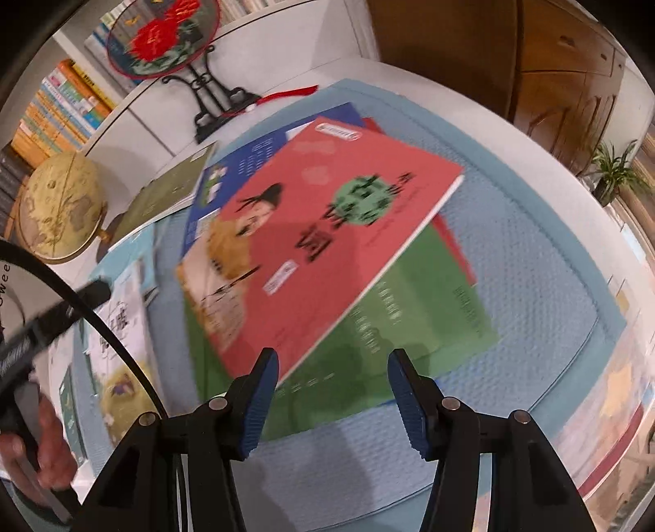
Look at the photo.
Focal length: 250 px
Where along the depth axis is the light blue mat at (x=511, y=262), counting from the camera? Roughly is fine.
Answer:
6 inches.
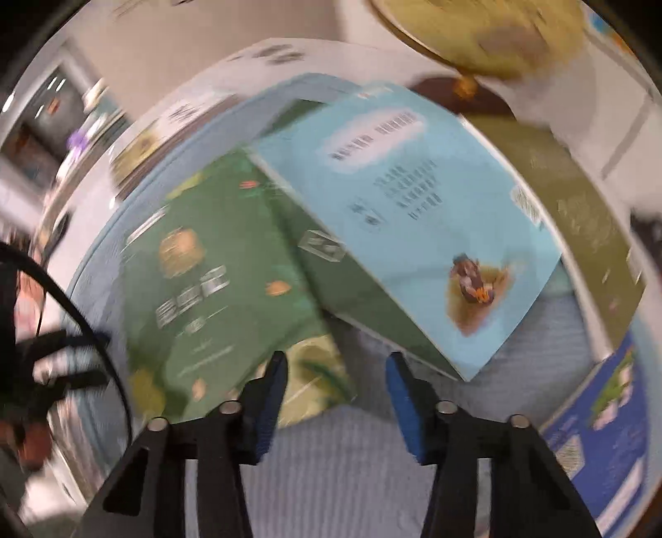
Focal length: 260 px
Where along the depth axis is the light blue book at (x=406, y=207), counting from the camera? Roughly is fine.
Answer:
5 inches.
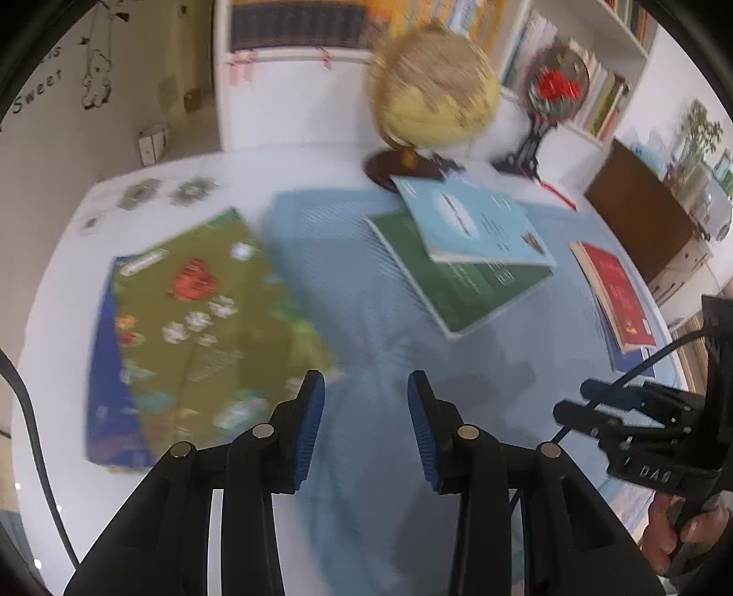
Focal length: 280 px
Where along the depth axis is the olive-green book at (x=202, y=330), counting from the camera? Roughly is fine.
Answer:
8 inches.
